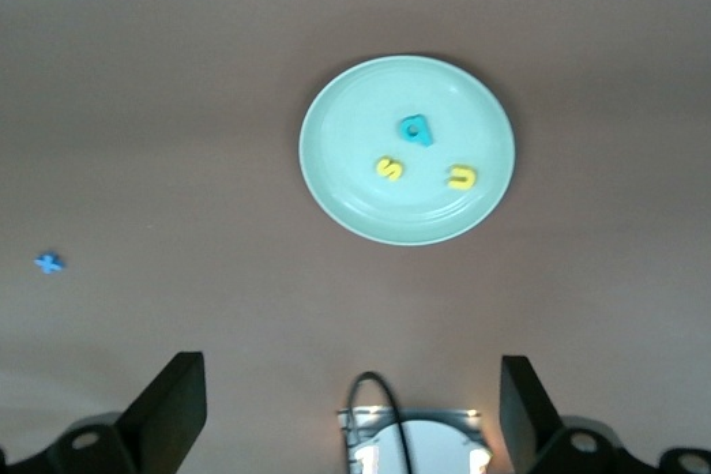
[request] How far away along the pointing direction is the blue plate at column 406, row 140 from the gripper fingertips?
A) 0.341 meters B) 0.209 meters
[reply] A
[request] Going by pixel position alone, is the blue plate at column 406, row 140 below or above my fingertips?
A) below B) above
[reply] B
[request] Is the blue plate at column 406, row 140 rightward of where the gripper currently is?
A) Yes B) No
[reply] A
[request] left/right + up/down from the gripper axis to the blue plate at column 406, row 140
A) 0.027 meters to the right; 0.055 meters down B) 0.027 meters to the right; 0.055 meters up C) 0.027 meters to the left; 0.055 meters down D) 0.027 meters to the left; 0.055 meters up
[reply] B
